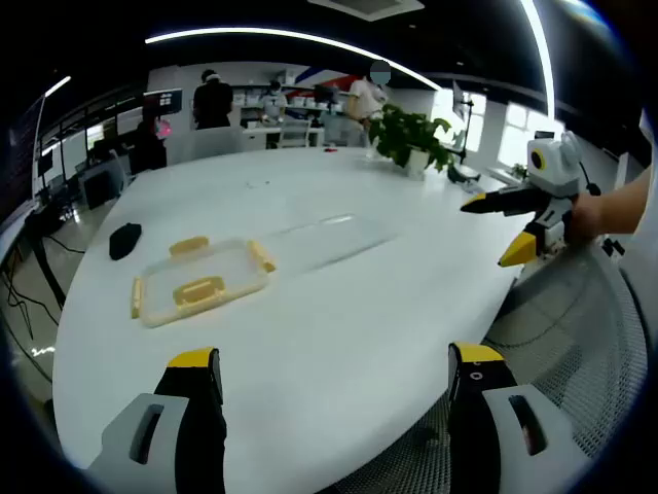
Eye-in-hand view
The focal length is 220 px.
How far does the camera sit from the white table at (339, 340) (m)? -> 0.200 m
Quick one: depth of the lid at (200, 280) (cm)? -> 19.5 cm
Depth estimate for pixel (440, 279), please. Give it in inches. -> 11.5 in
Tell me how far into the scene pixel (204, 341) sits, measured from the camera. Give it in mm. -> 174 mm
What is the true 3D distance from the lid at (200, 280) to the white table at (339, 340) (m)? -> 0.154 m
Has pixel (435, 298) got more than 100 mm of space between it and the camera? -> yes
